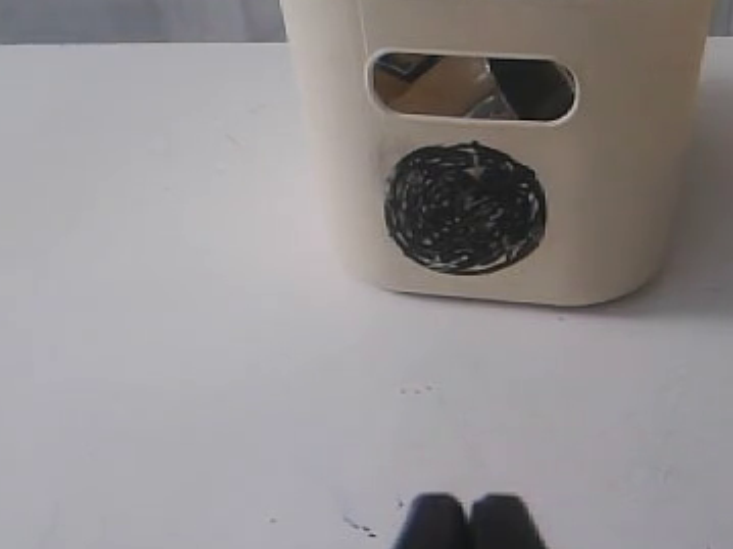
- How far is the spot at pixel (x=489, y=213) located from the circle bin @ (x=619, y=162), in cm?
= 5.6
